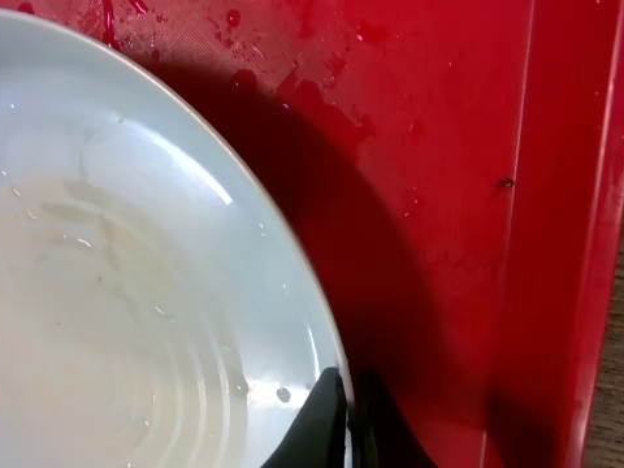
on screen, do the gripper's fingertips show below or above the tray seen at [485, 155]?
below
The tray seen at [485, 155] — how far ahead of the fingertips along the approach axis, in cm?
~1.1 centimeters
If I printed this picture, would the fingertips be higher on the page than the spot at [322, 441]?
yes
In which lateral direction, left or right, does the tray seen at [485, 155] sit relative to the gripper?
right
